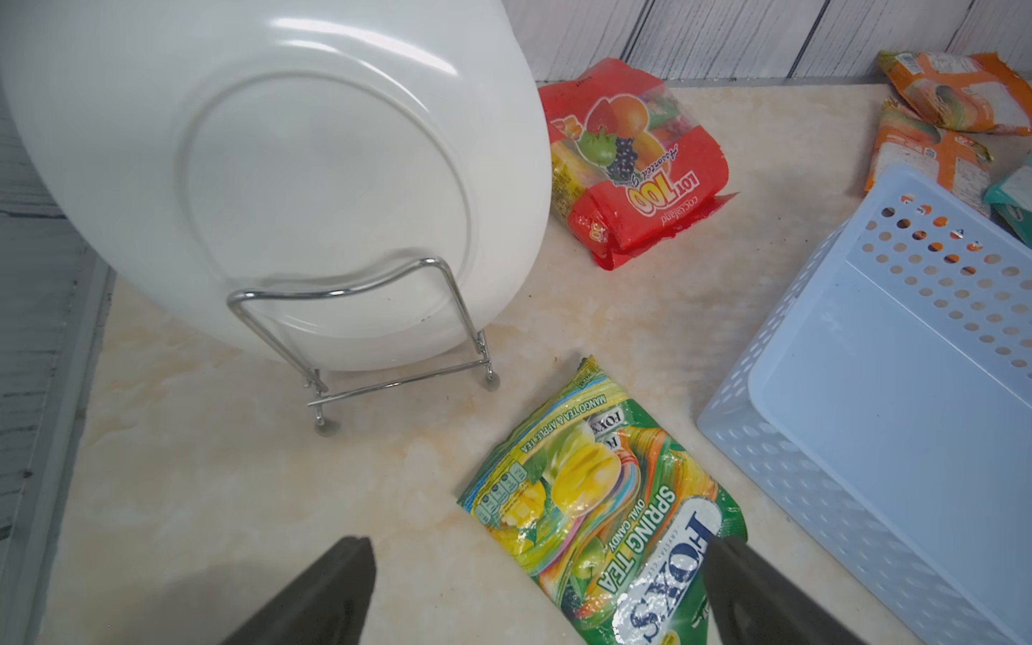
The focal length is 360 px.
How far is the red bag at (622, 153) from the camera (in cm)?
28.5
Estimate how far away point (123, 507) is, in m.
0.21
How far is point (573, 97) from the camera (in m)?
0.30
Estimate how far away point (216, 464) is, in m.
0.23
